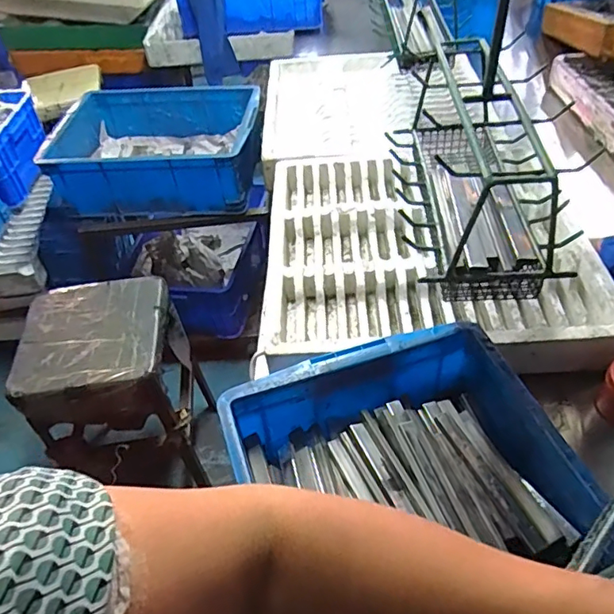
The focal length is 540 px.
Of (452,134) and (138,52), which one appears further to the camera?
(138,52)

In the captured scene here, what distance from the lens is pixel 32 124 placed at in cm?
160.9

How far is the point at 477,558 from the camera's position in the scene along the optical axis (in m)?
0.252

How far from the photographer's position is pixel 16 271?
1.373m

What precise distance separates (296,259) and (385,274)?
0.642 feet

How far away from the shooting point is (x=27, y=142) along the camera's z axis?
1.584 metres

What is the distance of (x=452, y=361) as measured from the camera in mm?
727

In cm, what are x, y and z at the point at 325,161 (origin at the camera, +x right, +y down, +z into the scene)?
(3.9, -30.8, 113.5)

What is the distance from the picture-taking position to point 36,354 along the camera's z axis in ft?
3.371

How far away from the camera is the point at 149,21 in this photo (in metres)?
2.035

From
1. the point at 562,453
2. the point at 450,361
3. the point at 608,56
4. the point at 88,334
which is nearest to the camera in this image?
the point at 562,453

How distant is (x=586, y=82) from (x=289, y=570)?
1439 millimetres

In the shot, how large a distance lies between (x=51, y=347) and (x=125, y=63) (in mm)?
1367

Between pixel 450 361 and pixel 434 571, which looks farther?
pixel 450 361

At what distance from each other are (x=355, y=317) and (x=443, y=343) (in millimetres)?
222

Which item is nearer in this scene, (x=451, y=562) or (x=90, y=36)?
(x=451, y=562)

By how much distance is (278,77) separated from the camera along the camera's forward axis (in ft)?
4.864

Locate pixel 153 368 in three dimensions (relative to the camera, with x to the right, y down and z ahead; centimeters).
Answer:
(-28.7, 11.5, 100.3)

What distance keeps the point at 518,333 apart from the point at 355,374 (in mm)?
265

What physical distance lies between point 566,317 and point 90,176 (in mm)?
1029

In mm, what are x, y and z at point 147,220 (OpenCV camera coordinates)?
(-389, -211, 1312)

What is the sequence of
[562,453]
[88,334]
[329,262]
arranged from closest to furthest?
[562,453], [329,262], [88,334]

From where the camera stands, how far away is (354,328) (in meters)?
0.888
